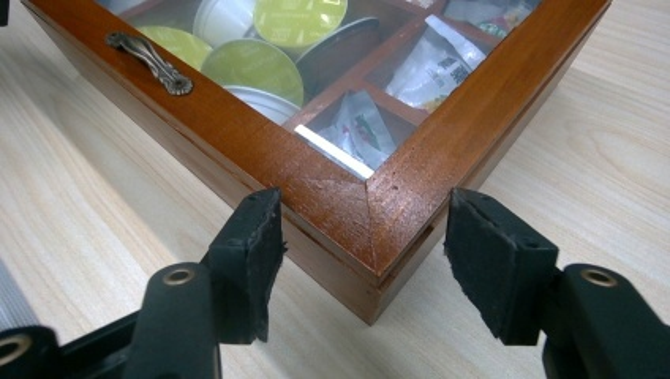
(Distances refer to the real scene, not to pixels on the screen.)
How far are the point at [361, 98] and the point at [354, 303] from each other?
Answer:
8.2 cm.
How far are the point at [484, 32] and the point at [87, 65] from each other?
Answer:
20.6 cm.
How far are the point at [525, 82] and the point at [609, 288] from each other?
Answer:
9.3 cm.
